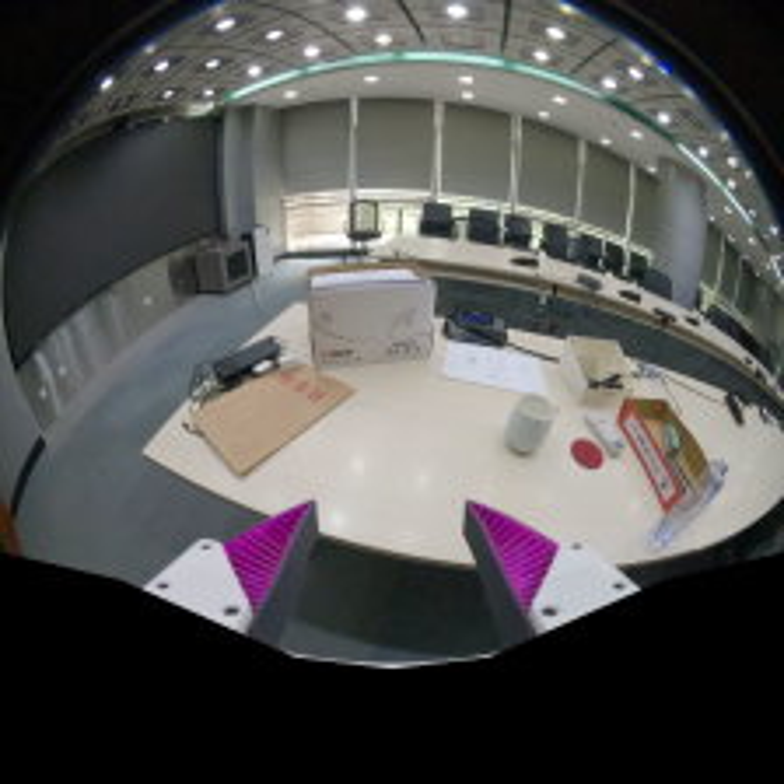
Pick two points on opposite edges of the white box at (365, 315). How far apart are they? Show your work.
True size ≈ 30.7 cm
Edge pixels: (309, 315), (432, 315)
Apparent size = 432 − 309 = 123 px
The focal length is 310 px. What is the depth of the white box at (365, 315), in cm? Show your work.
Distance from the camera = focal length × true size / apparent size = 310 × 30.7 / 123 = 77.4 cm
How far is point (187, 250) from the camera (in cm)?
299.1
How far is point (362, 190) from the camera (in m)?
4.343
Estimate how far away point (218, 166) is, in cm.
278.8
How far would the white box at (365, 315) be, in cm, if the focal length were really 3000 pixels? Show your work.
Distance from the camera = focal length × true size / apparent size = 3000 × 30.7 / 123 = 748.8 cm
